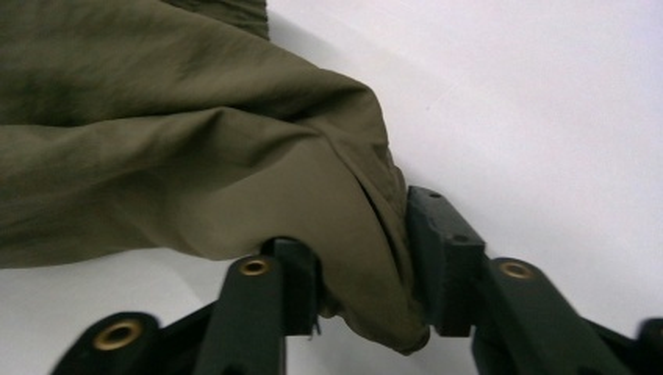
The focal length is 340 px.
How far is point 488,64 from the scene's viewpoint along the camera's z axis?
179mm

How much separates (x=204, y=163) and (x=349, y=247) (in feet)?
0.168

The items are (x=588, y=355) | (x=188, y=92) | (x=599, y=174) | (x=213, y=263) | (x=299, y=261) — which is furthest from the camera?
(x=599, y=174)

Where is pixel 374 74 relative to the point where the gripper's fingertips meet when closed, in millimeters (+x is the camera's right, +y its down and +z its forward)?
(14, -67, 69)

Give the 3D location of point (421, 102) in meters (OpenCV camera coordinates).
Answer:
(0.045, -0.042, 0.169)

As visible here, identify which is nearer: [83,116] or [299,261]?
[299,261]

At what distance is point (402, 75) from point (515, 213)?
0.293 feet

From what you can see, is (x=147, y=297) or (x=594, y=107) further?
(x=594, y=107)

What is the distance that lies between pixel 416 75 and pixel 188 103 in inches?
4.83

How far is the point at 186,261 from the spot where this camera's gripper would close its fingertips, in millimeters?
66

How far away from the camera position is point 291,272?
0.243 ft

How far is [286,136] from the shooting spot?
0.309ft

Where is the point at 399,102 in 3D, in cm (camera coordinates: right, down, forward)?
(3.4, -4.3, 17.0)

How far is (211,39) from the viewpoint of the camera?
4.01 inches

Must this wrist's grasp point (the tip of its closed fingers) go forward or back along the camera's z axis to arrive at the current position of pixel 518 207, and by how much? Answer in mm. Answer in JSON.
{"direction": "forward", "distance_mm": 26}

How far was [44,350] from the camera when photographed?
0.124 meters

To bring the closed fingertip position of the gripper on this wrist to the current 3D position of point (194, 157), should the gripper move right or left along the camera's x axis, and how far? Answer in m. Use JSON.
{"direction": "left", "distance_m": 0.048}

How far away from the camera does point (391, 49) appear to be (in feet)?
0.622

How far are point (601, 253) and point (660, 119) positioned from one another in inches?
3.13

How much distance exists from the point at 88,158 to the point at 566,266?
161 mm

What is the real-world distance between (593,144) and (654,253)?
51mm

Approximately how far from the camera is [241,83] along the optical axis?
99 mm

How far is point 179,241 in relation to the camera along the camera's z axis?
114 millimetres

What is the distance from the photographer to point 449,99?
0.169 metres

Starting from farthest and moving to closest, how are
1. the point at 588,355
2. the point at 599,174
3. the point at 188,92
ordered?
the point at 599,174 > the point at 188,92 > the point at 588,355

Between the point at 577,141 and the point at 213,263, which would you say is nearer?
the point at 213,263

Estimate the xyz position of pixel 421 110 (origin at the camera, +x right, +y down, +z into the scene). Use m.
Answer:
(0.044, -0.038, 0.167)
